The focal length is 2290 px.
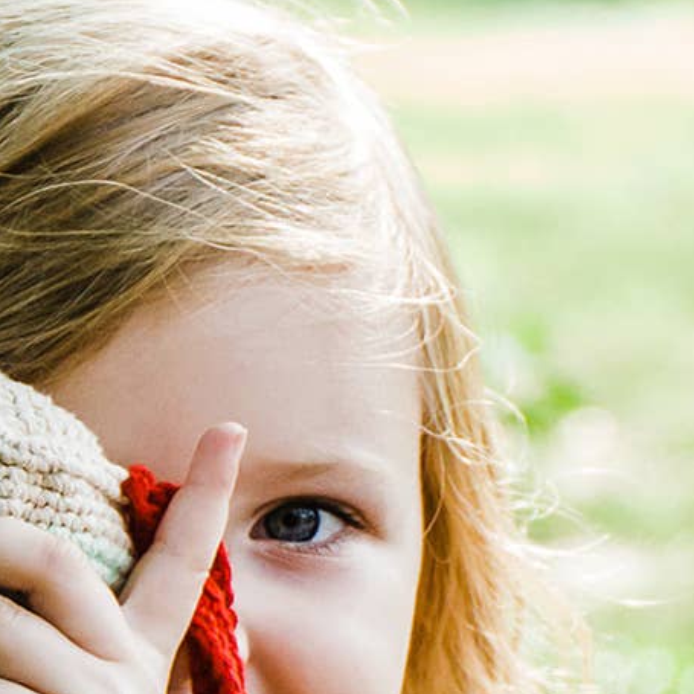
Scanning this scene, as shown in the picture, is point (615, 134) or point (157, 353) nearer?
point (157, 353)

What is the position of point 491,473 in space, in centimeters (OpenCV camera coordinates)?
(12, 10, 186)

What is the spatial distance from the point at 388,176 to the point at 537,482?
1.14 m

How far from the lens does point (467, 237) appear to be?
7993mm

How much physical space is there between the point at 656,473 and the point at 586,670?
12.9 feet

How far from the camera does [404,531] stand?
1642mm

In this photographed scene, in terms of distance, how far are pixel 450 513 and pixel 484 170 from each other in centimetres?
723

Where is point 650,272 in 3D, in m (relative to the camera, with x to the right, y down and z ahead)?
(1.01, -0.24, 7.76)

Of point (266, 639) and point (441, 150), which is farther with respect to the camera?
point (441, 150)

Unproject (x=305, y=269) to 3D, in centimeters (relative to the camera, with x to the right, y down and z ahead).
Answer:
(-3, -5, 160)

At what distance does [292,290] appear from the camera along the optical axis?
1581 mm

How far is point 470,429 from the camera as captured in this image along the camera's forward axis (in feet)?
5.96

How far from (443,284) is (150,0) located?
31 cm

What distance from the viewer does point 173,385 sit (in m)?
1.51

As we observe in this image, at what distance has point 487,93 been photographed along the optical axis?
10.5 metres

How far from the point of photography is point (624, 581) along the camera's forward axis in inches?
207

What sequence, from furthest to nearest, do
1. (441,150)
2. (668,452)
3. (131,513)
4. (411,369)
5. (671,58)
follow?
(671,58) → (441,150) → (668,452) → (411,369) → (131,513)

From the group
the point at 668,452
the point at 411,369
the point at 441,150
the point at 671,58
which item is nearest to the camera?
the point at 411,369

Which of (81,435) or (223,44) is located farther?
(223,44)

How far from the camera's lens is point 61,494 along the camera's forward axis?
1.37 meters

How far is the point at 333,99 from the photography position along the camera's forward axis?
1775mm

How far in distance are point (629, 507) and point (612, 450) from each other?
1.24 ft

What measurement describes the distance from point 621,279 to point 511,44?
4.24 m
